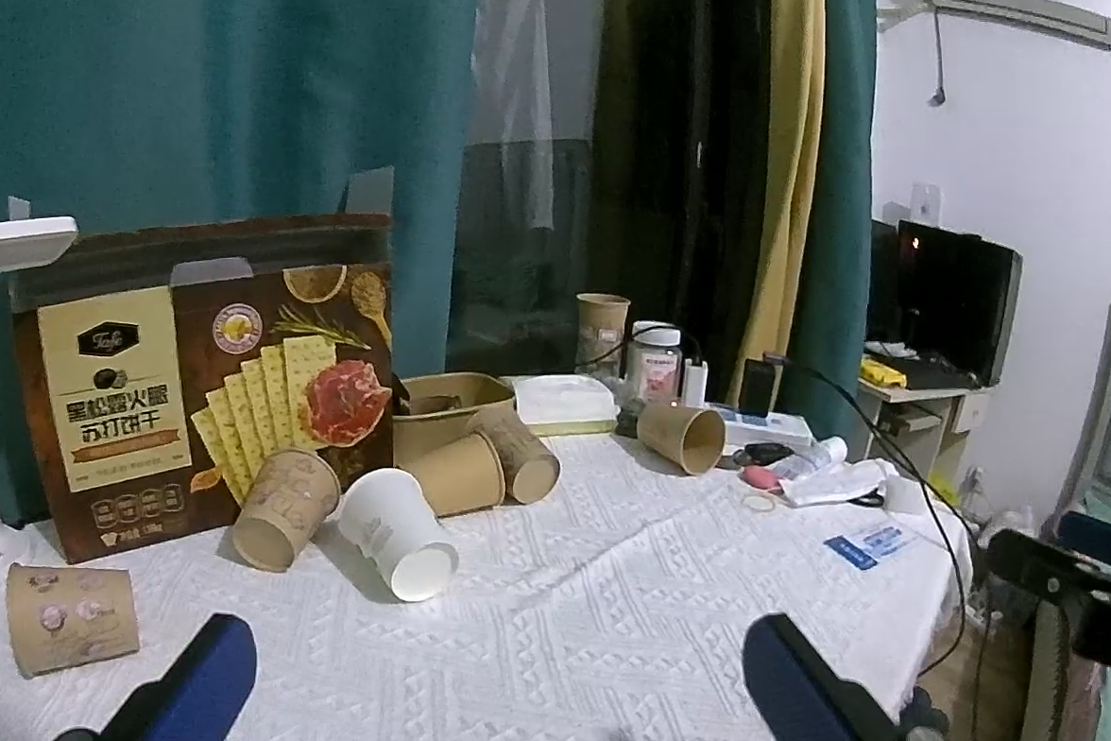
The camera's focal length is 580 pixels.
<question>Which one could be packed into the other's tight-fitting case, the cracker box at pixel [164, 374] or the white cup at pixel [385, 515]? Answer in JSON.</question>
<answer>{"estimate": "the white cup"}</answer>
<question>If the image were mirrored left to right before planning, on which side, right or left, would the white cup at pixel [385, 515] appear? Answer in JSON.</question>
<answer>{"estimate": "right"}</answer>
